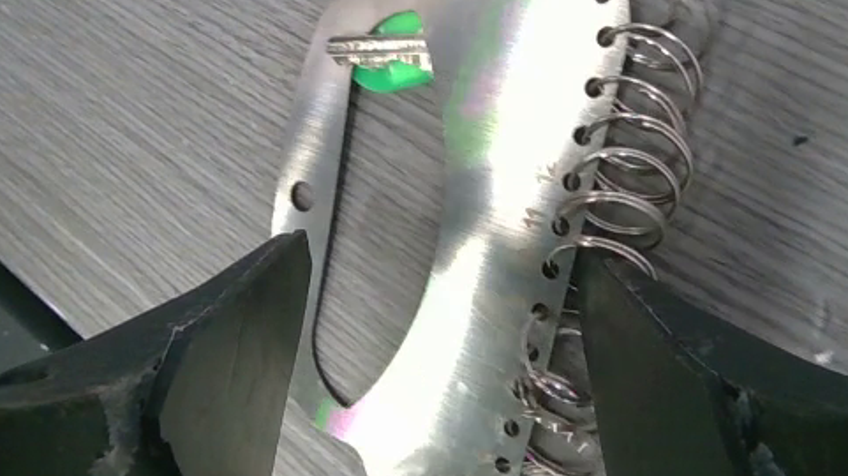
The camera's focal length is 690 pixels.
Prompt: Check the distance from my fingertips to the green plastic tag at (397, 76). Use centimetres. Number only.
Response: 4.6

